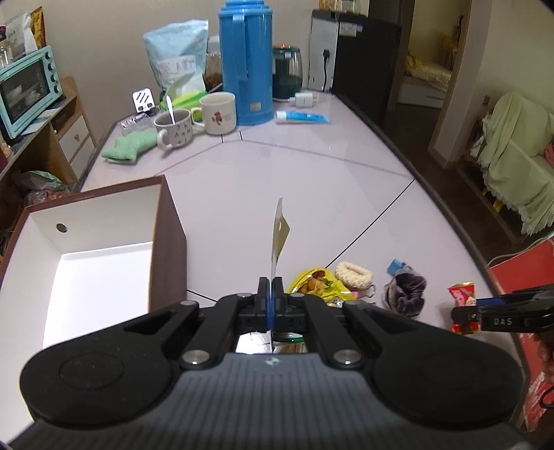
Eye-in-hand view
Point (127,165) has a depth from the camera of 20 inches.
The camera is separated from point (432,356) by 2 inches.
From the lens, point (315,254) is about 14 inches away.
The camera is separated from point (121,285) by 12 inches.
